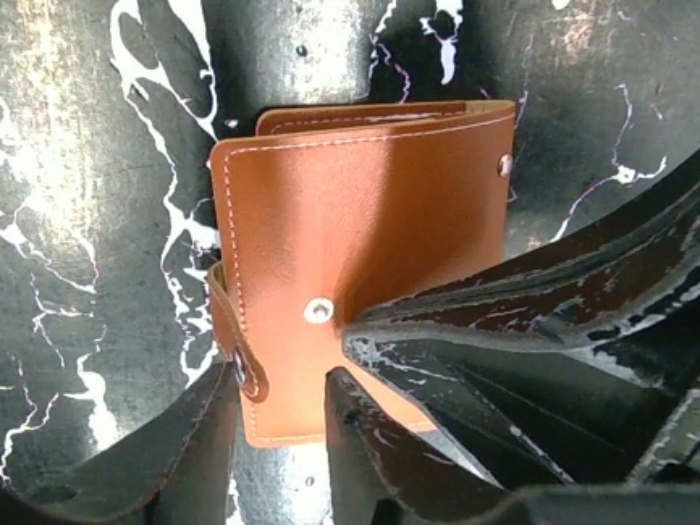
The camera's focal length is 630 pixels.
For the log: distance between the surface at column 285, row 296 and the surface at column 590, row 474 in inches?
They're about 3.4 inches apart.
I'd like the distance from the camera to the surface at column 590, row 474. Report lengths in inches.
Roughly 5.2 inches from the viewpoint.
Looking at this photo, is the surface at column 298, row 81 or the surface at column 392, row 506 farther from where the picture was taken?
The surface at column 298, row 81 is deeper.
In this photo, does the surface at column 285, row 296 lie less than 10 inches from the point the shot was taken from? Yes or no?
yes
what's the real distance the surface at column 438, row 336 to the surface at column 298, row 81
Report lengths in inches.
Close to 3.0 inches.
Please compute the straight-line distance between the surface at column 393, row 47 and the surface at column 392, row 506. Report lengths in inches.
About 5.2 inches, straight-line.
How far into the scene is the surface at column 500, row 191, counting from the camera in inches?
It's about 7.1 inches away.
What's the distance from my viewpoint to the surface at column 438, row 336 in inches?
Depth: 5.8 inches.
